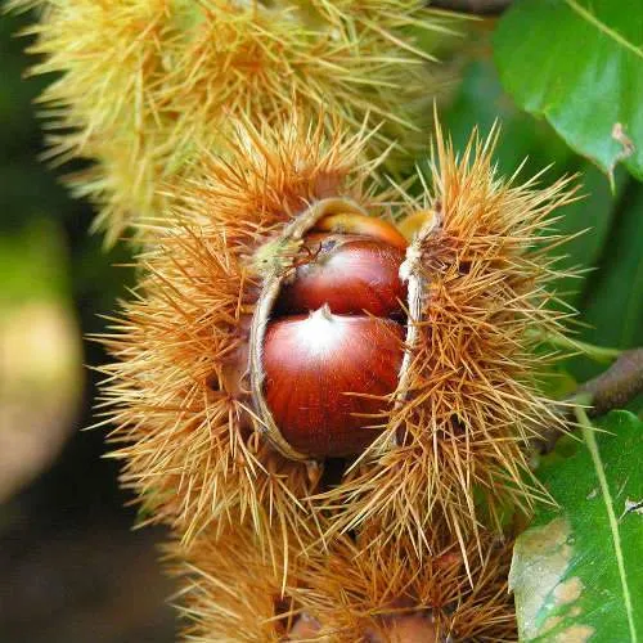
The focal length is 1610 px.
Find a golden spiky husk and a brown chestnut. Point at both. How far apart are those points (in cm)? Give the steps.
Golden spiky husk: at (434, 398), depth ≈ 27.0 cm
Brown chestnut: at (331, 378), depth ≈ 27.2 cm
Gap across the image ≈ 1.8 cm
Depth gap = 27.2 − 27.0 = 0.2 cm
Distance = √(gap across the image² + depth gap²) = √(1.8² + 0.2²) = 1.8 cm
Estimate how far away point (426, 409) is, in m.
0.271
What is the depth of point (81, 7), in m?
0.335
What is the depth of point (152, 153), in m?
0.341
